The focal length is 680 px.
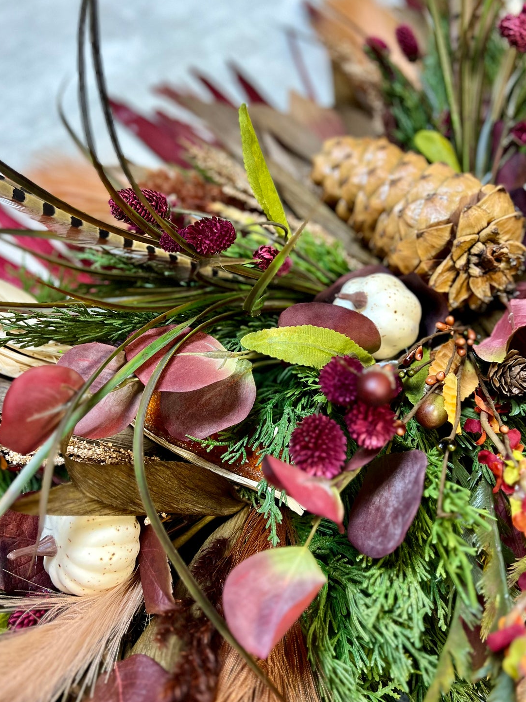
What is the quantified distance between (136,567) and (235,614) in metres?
0.12

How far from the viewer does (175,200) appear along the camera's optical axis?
0.54m

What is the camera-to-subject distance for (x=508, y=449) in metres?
0.38

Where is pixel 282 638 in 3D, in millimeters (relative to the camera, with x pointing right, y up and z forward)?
(12, -170, 415)

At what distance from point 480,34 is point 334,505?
1.44 ft

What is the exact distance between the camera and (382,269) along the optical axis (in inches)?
20.0

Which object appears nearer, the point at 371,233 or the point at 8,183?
the point at 8,183

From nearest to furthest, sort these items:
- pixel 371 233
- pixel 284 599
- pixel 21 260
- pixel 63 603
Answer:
pixel 284 599 → pixel 63 603 → pixel 371 233 → pixel 21 260

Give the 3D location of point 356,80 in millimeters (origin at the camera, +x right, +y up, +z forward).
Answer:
(108, 313, 776)

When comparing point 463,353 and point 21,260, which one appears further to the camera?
point 21,260

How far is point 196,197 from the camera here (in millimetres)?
632

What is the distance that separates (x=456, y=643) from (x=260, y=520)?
14 centimetres

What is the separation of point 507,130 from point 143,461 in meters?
0.42

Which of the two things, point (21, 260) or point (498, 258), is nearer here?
point (498, 258)

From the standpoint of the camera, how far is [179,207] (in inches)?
23.1

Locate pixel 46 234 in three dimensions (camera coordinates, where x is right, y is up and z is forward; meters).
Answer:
(-0.10, 0.05, 0.31)

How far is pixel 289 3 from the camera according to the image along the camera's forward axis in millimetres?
1027

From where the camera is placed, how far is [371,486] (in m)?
0.40

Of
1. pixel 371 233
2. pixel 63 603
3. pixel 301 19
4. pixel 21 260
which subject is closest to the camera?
pixel 63 603

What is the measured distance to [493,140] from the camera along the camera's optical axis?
592 millimetres

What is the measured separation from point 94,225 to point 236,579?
0.20 m

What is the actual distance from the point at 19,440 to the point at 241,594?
0.43ft

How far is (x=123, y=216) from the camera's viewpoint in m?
0.39
